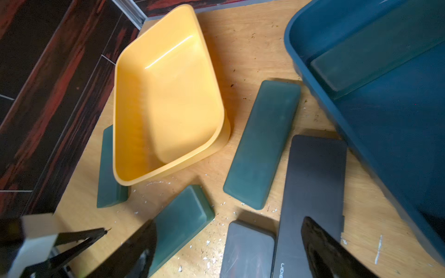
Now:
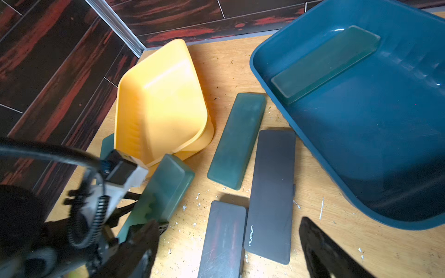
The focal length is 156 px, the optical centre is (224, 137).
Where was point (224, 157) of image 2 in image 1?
[245, 167]
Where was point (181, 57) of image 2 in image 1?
[189, 30]
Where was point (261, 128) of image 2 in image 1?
[294, 130]
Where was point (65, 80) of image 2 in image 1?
[57, 60]
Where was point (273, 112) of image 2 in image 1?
[310, 107]
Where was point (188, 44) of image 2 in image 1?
[196, 11]
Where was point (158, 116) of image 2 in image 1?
[163, 106]
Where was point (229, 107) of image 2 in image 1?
[251, 98]
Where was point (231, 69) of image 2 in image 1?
[252, 46]
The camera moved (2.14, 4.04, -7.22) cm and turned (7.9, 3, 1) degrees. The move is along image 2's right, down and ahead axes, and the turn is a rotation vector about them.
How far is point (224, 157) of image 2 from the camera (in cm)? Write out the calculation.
Match in image 1: (245, 167)
Lens distortion: small
With the camera's turn undone = (245, 167) rotated by (-7.9, -3, -1) degrees = (238, 189)
Parallax in y = 189 − 157 = 32 px
Pixels from centre = 189 − 137 = 52 px
Depth = (focal length × move down − pixels from centre × move ahead) / parallax = (156 × 4.04 − 52 × (-7.22)) / 32 = (630.24 − (-375.44)) / 32 = 1005.68 / 32 = 31.4 cm
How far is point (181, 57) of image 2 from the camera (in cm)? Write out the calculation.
Match in image 1: (189, 30)
Lens distortion: small, but non-square pixels can throw off triangulation
Depth ≈ 49.3 cm
